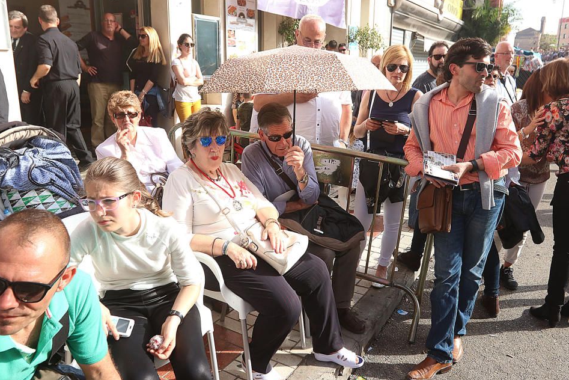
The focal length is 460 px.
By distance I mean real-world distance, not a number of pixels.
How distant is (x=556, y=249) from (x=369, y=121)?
1777 mm

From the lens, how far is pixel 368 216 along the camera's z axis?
4.15m

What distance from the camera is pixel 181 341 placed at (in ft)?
7.21

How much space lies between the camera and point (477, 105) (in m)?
2.81

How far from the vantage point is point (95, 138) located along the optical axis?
7159mm

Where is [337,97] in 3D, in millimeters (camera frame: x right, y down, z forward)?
(528, -917, 4544)

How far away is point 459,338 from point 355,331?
0.74 meters

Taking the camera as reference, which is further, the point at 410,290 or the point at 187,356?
the point at 410,290

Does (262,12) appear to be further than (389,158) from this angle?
Yes

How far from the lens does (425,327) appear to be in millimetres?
3599

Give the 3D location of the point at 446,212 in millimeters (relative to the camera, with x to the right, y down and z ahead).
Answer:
(1018, 142, 2900)

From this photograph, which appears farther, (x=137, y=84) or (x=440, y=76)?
(x=137, y=84)

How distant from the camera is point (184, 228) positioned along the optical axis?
9.07 feet

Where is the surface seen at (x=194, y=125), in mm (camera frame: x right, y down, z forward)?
(-567, -403, 2898)

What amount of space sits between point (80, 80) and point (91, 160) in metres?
2.27

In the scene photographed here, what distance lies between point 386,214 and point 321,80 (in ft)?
5.83

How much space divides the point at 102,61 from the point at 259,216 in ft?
17.0

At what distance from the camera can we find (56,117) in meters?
5.97

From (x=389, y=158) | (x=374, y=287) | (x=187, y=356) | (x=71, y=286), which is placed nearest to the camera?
(x=71, y=286)

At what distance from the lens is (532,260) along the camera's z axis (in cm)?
498

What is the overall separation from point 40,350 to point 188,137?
161 cm

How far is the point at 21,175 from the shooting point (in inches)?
122

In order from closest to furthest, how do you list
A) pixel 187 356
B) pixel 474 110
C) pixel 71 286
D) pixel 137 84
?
pixel 71 286 → pixel 187 356 → pixel 474 110 → pixel 137 84
